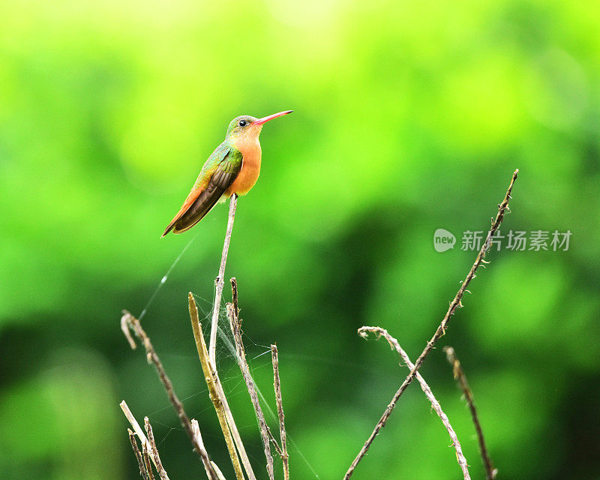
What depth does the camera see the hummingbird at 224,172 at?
approx. 49.0 cm
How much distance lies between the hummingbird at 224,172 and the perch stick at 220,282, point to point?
approx. 6.1 cm
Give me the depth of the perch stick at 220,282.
approx. 50.5 cm
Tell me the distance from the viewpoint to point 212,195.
approx. 48.7 cm
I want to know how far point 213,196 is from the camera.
approx. 48.7 cm
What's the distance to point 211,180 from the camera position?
approx. 49.0 cm
